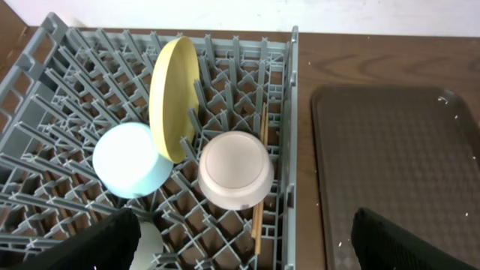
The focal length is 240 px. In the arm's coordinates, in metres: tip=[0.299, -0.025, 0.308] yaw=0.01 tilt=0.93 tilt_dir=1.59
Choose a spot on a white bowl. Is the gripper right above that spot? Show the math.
White bowl: at (235, 171)
Spot straight below the gripper: (240, 249)
Error right in the picture ≈ -0.008 m
Error up in the picture ≈ 0.096 m
Picture right, in the arm's axes = (cos(yaw), sin(yaw)) = (cos(0.01), sin(0.01)) = (1.000, 0.010)
Picture up, in the arm's axes = (-sin(yaw), cos(yaw)) = (-0.010, 1.000)
Move = error right * picture right + error up * picture up = -0.008 * (1.000, 0.010) + 0.096 * (-0.010, 1.000) = (-0.009, 0.096) m
Target = tip + move = (0.299, -0.025) + (-0.009, 0.096) = (0.290, 0.071) m
Distance to move = sqrt((-0.009)^2 + 0.096^2) = 0.096 m
Lined up (within 0.02 m)? 0.096 >= 0.02, so no
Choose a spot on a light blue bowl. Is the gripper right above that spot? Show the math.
Light blue bowl: at (132, 169)
Spot straight below the gripper: (240, 249)
Error right in the picture ≈ -0.155 m
Error up in the picture ≈ 0.100 m
Picture right, in the arm's axes = (cos(yaw), sin(yaw)) = (cos(0.01), sin(0.01)) = (1.000, 0.010)
Picture up, in the arm's axes = (-sin(yaw), cos(yaw)) = (-0.010, 1.000)
Move = error right * picture right + error up * picture up = -0.155 * (1.000, 0.010) + 0.100 * (-0.010, 1.000) = (-0.156, 0.098) m
Target = tip + move = (0.299, -0.025) + (-0.156, 0.098) = (0.143, 0.073) m
Distance to move = sqrt((-0.156)^2 + 0.098^2) = 0.184 m
Lined up (within 0.02 m)? 0.184 >= 0.02, so no
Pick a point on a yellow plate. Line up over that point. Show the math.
Yellow plate: at (177, 91)
Spot straight below the gripper: (240, 249)
Error right in the picture ≈ -0.098 m
Error up in the picture ≈ 0.211 m
Picture right, in the arm's axes = (cos(yaw), sin(yaw)) = (cos(0.01), sin(0.01)) = (1.000, 0.010)
Picture up, in the arm's axes = (-sin(yaw), cos(yaw)) = (-0.010, 1.000)
Move = error right * picture right + error up * picture up = -0.098 * (1.000, 0.010) + 0.211 * (-0.010, 1.000) = (-0.100, 0.210) m
Target = tip + move = (0.299, -0.025) + (-0.100, 0.210) = (0.199, 0.185) m
Distance to move = sqrt((-0.100)^2 + 0.210^2) = 0.233 m
Lined up before moving (within 0.02 m)? 0.233 >= 0.02, so no
